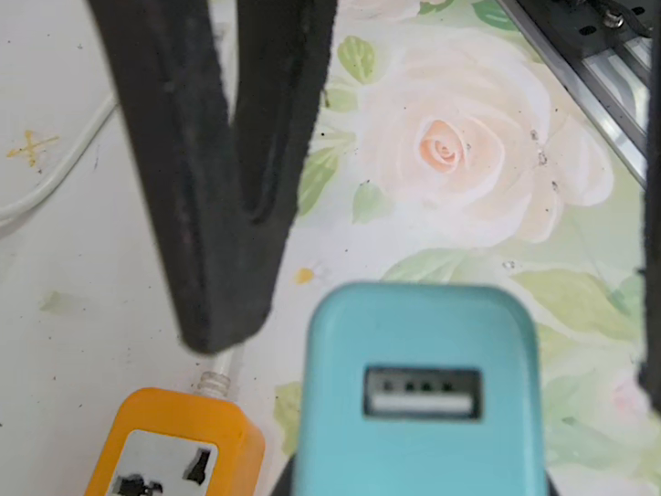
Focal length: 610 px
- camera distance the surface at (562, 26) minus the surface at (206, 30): 270 millimeters
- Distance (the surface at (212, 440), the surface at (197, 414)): 11 millimeters
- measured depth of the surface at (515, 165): 311 millimeters
